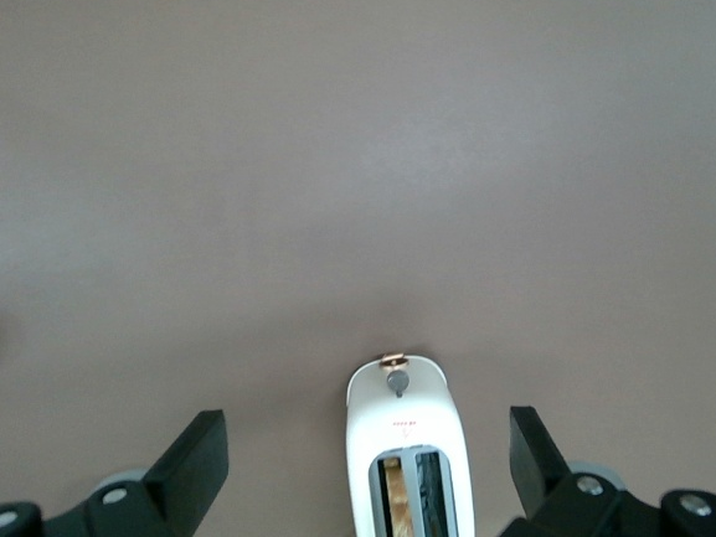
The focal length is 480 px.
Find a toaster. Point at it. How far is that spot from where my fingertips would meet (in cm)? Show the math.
Where the fingertips would meet: pixel (368, 416), depth ~ 16.4 cm
Toaster: pixel (408, 448), depth ~ 51.5 cm
Ahead = object depth - fingertip depth = 51.5 - 16.4 = 35.1 cm
Right of the fingertips ~ 2.0 cm
Down from the fingertips ~ 16.3 cm
Total distance = sqrt(ahead**2 + right**2 + down**2) = sqrt(35.1**2 + 2.0**2 + 16.3**2) = 38.8 cm
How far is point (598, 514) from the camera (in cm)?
9.5
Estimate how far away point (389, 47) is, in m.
0.640
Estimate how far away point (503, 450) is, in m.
0.687
